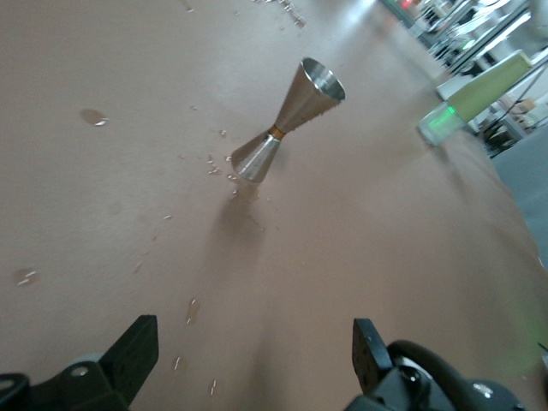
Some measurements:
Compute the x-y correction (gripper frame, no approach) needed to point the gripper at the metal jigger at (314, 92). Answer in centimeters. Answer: 4.0 cm to the right, 14.4 cm up
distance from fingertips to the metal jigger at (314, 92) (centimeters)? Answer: 18.3 cm
